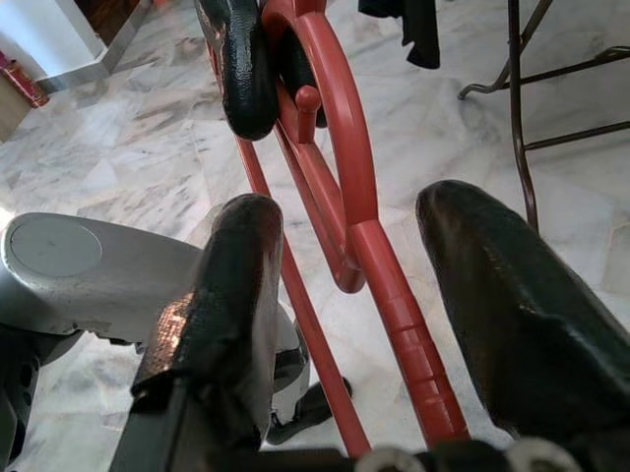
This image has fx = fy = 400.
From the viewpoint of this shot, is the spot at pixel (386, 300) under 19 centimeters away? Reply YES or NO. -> YES
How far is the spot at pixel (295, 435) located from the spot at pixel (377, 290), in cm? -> Approximately 81.0 centimeters.
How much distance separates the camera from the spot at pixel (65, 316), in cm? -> It's 26.8 centimeters away.
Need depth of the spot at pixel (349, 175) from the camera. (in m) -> The camera is 0.083 meters from the spot at pixel (349, 175).
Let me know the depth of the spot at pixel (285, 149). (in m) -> Its depth is about 0.132 meters.
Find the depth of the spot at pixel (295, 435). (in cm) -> The camera is 78.2 centimeters from the spot at pixel (295, 435).
